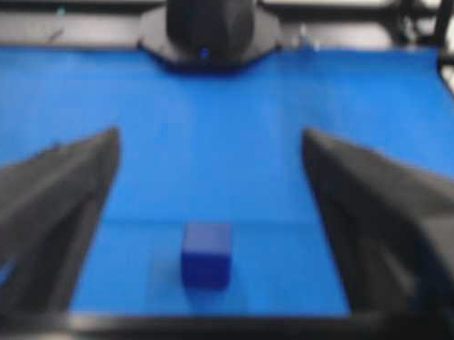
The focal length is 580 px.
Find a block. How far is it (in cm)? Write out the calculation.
Pixel: (206, 247)
Edge pixels: (204, 289), (208, 224)
Apparent size = √((208 − 204)² + (289 − 224)²) = 65 px
Real size ≈ 5.2 cm
Distance = focal length × real size ÷ apparent size = 580 × 5.2 ÷ 65 = 46.4 cm
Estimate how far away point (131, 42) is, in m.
0.791
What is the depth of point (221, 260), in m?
0.443
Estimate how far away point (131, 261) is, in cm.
48.8
